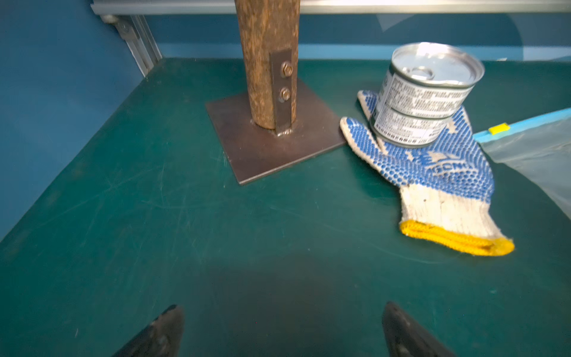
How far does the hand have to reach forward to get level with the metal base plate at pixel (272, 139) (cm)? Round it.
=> Around 16 centimeters to go.
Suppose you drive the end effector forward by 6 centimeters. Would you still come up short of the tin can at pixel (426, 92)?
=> Yes.
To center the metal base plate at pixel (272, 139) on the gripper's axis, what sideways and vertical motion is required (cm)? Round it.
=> Move the gripper 1 centimeter to the left and 4 centimeters up.
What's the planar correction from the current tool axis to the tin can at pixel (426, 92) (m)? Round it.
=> To line the gripper up with the tin can at pixel (426, 92) in its own frame, it should move 0.12 meters to the right and 0.08 meters up.
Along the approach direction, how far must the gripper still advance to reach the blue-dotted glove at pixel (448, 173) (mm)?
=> It's 106 millimeters.
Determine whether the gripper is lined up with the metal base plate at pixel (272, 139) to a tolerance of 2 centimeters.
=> No.
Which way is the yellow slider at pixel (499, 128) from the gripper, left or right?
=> Right, I think.
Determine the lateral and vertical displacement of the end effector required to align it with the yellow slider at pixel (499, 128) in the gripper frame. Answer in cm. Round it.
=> To line the gripper up with the yellow slider at pixel (499, 128) in its own frame, it should move 22 centimeters to the right and 5 centimeters up.
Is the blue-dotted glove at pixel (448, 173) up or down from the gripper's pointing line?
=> It's up.
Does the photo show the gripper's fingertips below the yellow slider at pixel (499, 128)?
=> Yes.
